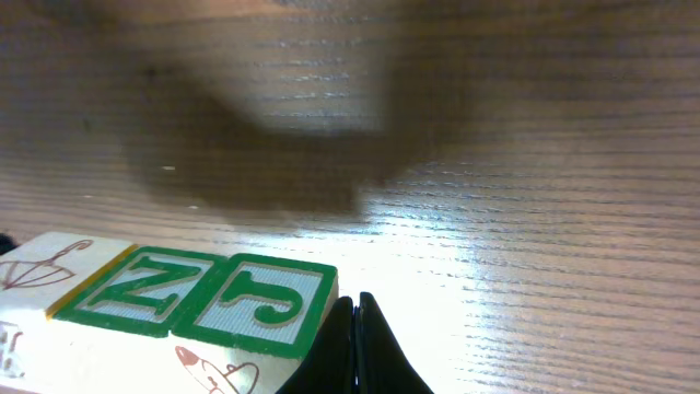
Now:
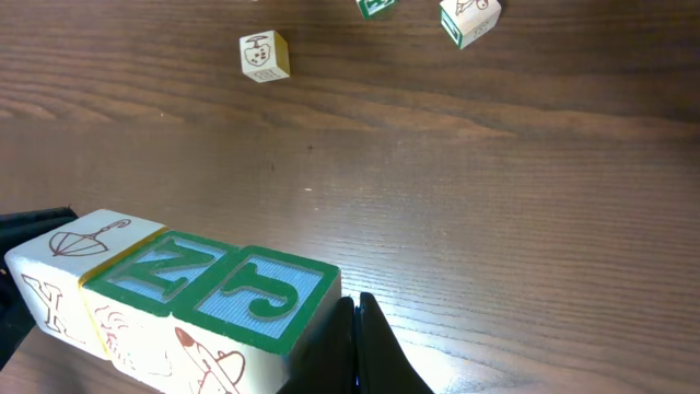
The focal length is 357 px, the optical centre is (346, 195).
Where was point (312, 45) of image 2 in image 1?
out of view
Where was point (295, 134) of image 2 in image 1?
[112, 40]
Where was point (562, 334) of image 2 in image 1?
out of view
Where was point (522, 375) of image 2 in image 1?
out of view
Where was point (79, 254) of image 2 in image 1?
moved
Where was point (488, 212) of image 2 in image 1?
[577, 203]
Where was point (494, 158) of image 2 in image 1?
[609, 64]
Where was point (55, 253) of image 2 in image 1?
moved
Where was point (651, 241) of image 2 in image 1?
out of view
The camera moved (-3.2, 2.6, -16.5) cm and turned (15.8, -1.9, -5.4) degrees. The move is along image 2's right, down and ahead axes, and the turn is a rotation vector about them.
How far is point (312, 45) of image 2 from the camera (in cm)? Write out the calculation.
In image 1: out of view, so can't triangulate
Depth ≈ 30.0 cm
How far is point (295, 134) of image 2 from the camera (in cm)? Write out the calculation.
In image 1: (112, 40)
Lens distortion: small
Without the rotation = (112, 40) rotated by (-15.8, 1.9, 5.4) degrees = (156, 130)
Shift in x = 156 - 295 = -139 px
Pixels from centre = 156 - 346 = -190 px
Depth = (focal length · move right - pixels from centre · move ahead) / shift = (357 · (-3.2) - (-190) · (-16.5)) / (-139) = (-1142.4 - 3135) / (-139) = -4277.4 / (-139) = 30.8 cm
